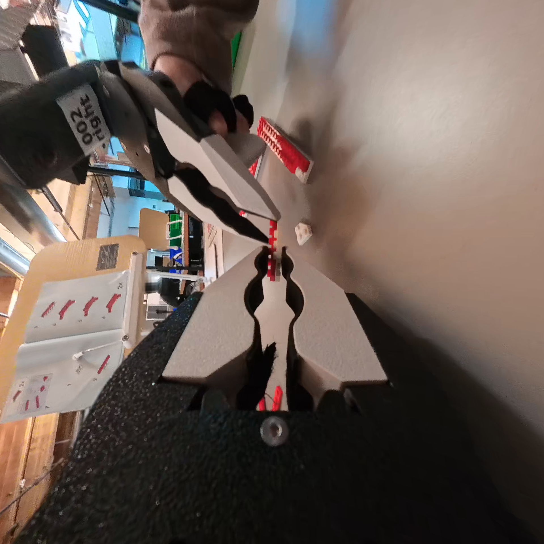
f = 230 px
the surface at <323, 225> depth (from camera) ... 15.7cm.
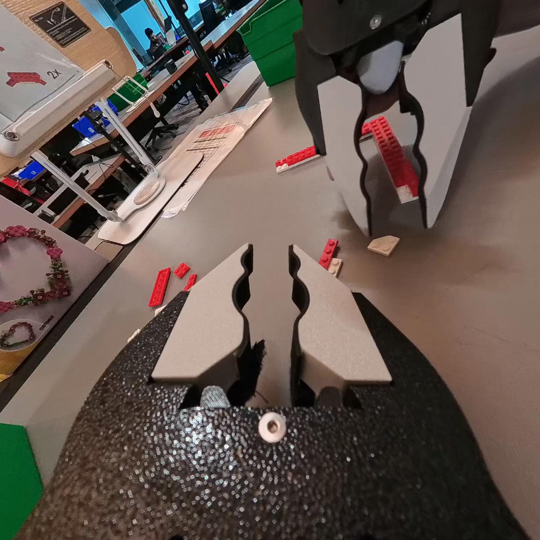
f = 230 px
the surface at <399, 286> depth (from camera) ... 14.9cm.
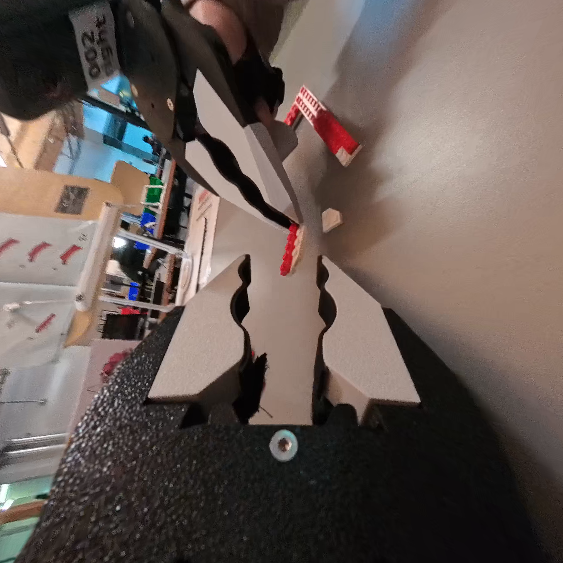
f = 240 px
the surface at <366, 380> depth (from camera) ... 6.7cm.
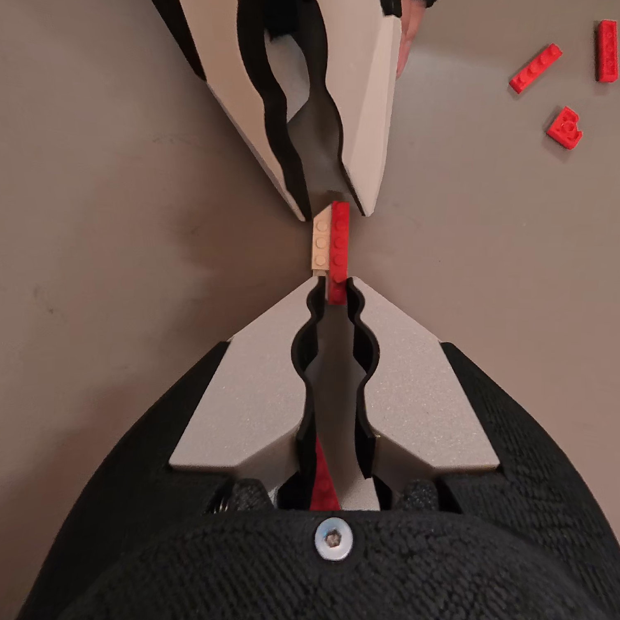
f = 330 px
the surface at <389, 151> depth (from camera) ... 16.5cm.
